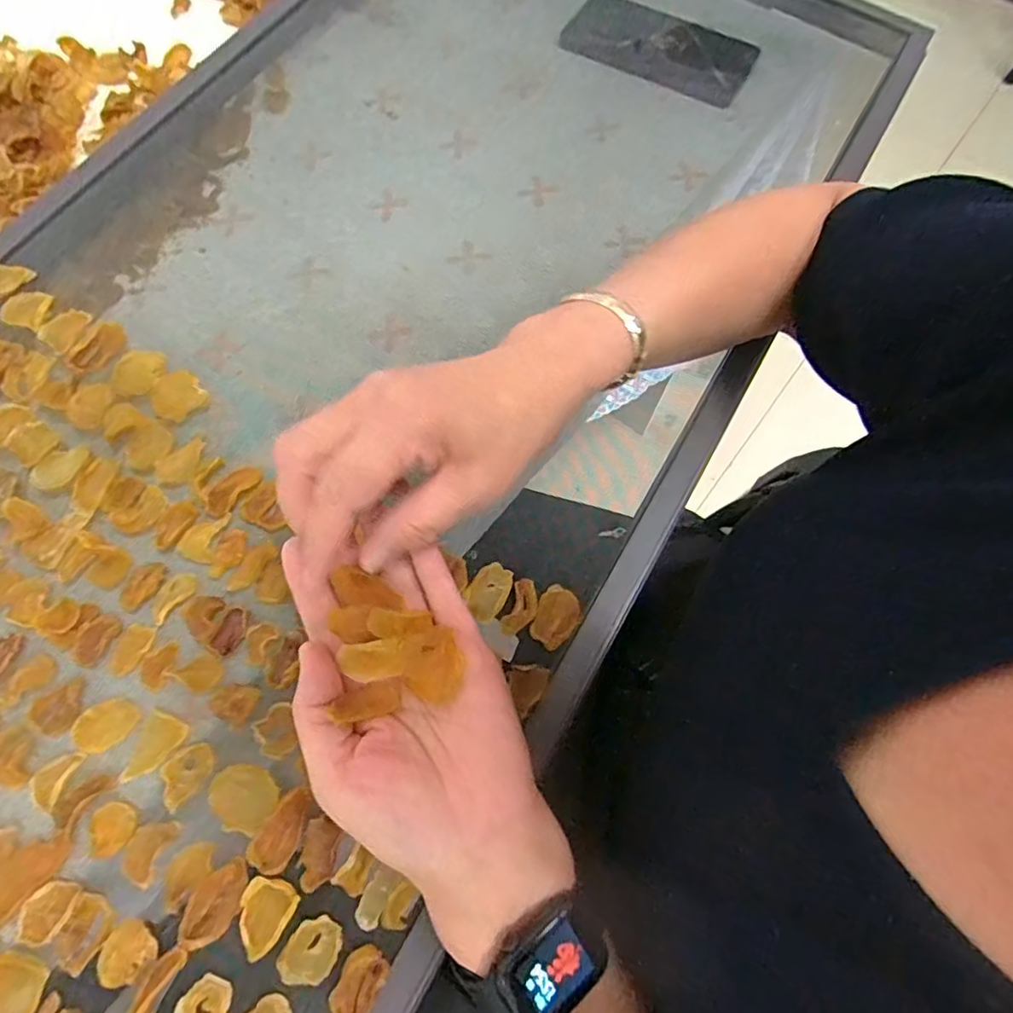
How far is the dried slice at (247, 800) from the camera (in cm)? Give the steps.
Edges: (247, 764), (247, 837)
Actual size ≈ 3.8 cm
Size in pixels = 837 − 764 = 73 px
Focal length ≈ 580 px
Distance from the camera = focal length × actual size / size in pixels = 580 × 3.8 / 73 = 30.2 cm
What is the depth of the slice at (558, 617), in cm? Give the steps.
Edges: (571, 591), (539, 643)
Actual size ≈ 3.4 cm
Size in pixels = √((571 − 539)² + (643 − 591)²) = 61 px
Distance from the camera = focal length × actual size / size in pixels = 580 × 3.4 / 61 = 32.3 cm
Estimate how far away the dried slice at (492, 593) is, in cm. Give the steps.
Edges: (508, 570), (475, 618)
Actual size ≈ 3.4 cm
Size in pixels = √((508 − 475)² + (618 − 570)²) = 58 px
Distance from the camera = focal length × actual size / size in pixels = 580 × 3.4 / 58 = 34.0 cm
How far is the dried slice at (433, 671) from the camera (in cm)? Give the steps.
Edges: (450, 630), (411, 695)
Actual size ≈ 3.4 cm
Size in pixels = √((450 − 411)² + (695 − 630)²) = 76 px
Distance from the camera = focal length × actual size / size in pixels = 580 × 3.4 / 76 = 25.9 cm
